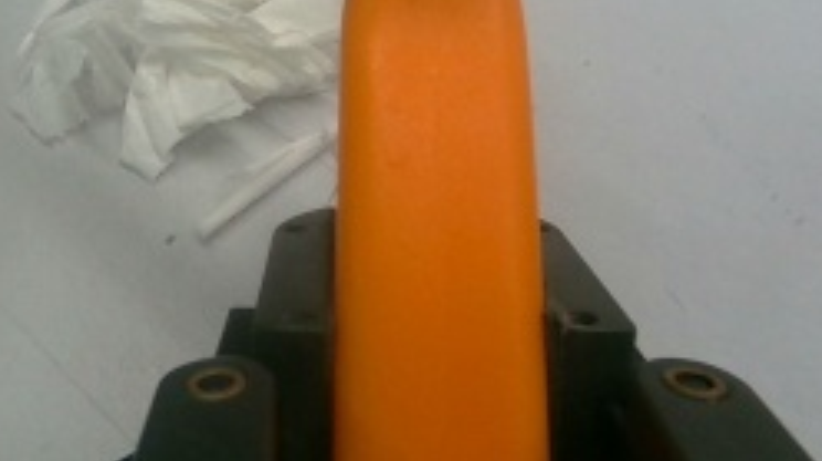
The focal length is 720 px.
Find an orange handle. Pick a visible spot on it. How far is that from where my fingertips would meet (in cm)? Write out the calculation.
Where the fingertips would meet: pixel (403, 270), depth ≈ 11.2 cm
Orange handle: pixel (439, 366), depth ≈ 7.5 cm
Forward = object depth − fingertip depth = 7.5 − 11.2 = -3.7 cm
Right of the fingertips ≈ 0.1 cm
Down from the fingertips ≈ 0.8 cm
Straight-line distance = √(forward² + right² + down²) = √((-3.7)² + 0.1² + 0.8²) = 3.8 cm
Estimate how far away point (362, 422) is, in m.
0.074
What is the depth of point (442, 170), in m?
0.081
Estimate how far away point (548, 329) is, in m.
0.078
